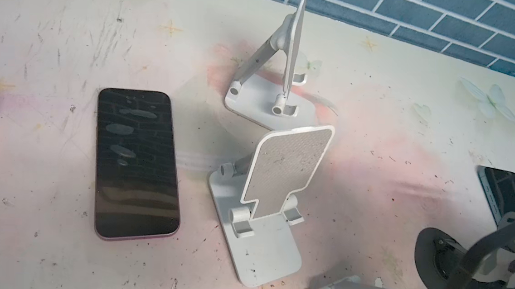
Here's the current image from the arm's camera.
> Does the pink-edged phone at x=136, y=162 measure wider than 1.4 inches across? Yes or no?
yes
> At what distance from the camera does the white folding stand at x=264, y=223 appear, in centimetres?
30.0 centimetres
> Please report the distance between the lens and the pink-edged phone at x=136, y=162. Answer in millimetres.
288 millimetres
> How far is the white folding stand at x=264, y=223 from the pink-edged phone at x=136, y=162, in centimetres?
13.4 centimetres
